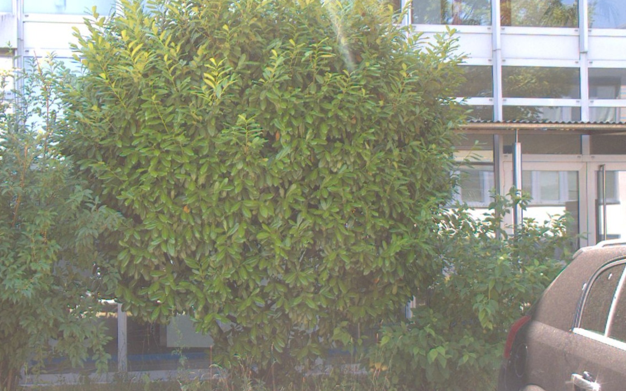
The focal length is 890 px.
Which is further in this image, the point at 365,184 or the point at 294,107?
the point at 365,184

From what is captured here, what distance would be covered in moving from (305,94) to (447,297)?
7.80 feet

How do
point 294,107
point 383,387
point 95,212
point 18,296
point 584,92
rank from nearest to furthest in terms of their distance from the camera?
point 18,296 < point 294,107 < point 95,212 < point 383,387 < point 584,92

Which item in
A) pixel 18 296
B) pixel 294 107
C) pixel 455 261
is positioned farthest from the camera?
pixel 455 261

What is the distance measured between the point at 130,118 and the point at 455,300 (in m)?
3.20

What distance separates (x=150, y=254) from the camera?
6.62m

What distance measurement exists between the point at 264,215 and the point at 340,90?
43.5 inches

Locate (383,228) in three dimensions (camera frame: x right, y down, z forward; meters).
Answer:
(0.55, 0.25, 6.99)

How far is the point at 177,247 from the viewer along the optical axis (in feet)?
21.5

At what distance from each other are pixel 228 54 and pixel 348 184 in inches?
51.2

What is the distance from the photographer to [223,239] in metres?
6.49

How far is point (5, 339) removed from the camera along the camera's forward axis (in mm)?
6841

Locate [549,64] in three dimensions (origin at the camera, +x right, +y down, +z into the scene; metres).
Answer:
(3.08, -1.63, 11.77)

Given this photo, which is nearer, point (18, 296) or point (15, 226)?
point (18, 296)

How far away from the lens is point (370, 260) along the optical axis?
697 cm

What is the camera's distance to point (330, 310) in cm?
724

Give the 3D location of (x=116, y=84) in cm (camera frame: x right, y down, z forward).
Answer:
(-152, -82, 680)

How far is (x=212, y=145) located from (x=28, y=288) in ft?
5.42

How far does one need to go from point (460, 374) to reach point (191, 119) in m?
3.37

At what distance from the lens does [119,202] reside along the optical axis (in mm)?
6901

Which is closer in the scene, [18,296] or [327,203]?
[18,296]

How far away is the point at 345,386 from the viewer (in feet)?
25.9

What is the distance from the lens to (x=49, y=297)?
6.52m
